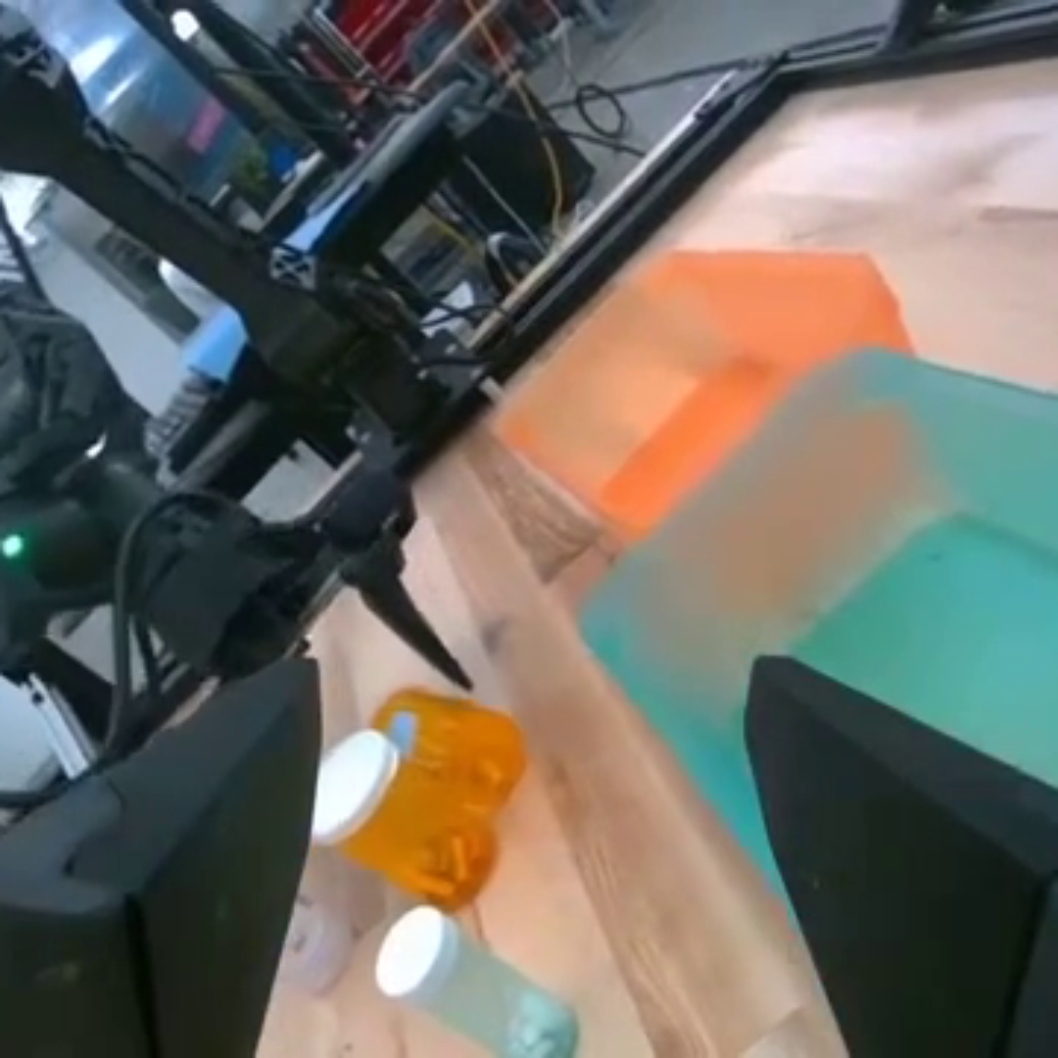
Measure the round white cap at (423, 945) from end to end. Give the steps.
Physical size: about 2.6 cm
Edge pixels: (397, 998), (440, 911)
Size in the image = sqrt((440 - 397)^2 + (998 - 911)^2) = 97 px
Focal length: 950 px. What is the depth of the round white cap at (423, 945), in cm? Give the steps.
Depth = focal length * physical size / size in the image = 950 * 2.6 / 97 = 25.5 cm
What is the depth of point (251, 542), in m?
0.40
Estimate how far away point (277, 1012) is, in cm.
40.4
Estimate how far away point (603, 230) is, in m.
0.78
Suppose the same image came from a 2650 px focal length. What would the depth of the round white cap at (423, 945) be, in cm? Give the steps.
Depth = focal length * physical size / size in the image = 2650 * 2.6 / 97 = 71.0 cm
